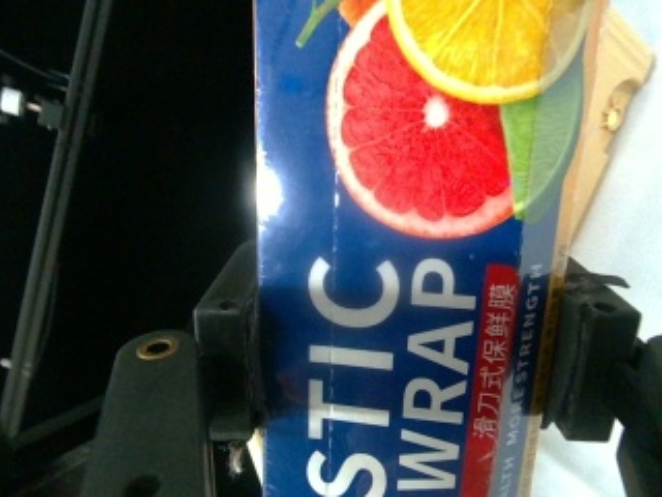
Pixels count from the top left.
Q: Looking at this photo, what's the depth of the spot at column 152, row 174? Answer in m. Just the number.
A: 0.969
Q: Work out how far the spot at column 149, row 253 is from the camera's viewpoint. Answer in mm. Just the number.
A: 1017
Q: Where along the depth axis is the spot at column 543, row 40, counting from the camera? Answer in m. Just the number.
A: 0.062
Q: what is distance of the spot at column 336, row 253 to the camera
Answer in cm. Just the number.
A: 7.7
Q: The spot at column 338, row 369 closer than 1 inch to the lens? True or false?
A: false
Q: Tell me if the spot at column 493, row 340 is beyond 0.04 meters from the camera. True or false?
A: true
